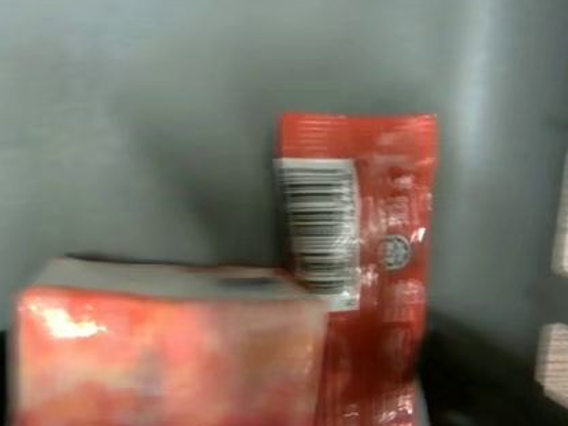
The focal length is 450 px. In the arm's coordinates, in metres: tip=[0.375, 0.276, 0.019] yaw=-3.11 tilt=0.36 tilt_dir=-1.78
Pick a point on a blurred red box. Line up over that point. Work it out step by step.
Blurred red box: at (170, 352)
Going straight down, the gripper lands at: (213, 354)
Gap right in the picture ≈ -0.009 m
Gap up in the picture ≈ 0.010 m
Picture right, in the arm's axes = (cos(yaw), sin(yaw)) = (cos(-3.11), sin(-3.11)) = (-1.000, -0.032)
Picture up, in the arm's axes = (-sin(yaw), cos(yaw)) = (0.032, -1.000)
Move = gap right * picture right + gap up * picture up = -0.009 * (-1.000, -0.032) + 0.010 * (0.032, -1.000) = (0.009, -0.010) m
Goal = tip + move = (0.375, 0.276) + (0.009, -0.010) = (0.384, 0.266) m
Distance to move = sqrt(0.009^2 + (-0.010)^2) = 0.013 m
Already lined up (within 0.02 m)? 0.013 < 0.02, so yes
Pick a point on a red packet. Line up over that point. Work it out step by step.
Red packet: at (362, 210)
Going straight down, the gripper lands at: (213, 354)
Gap right in the picture ≈ 0.029 m
Gap up in the picture ≈ 0.032 m
Picture right, in the arm's axes = (cos(yaw), sin(yaw)) = (cos(-3.11), sin(-3.11)) = (-1.000, -0.032)
Picture up, in the arm's axes = (-sin(yaw), cos(yaw)) = (0.032, -1.000)
Move = gap right * picture right + gap up * picture up = 0.029 * (-1.000, -0.032) + 0.032 * (0.032, -1.000) = (-0.028, -0.033) m
Goal = tip + move = (0.375, 0.276) + (-0.028, -0.033) = (0.347, 0.243) m
Distance to move = sqrt((-0.028)^2 + (-0.033)^2) = 0.043 m
Already lined up (within 0.02 m)? 0.043 >= 0.02, so no
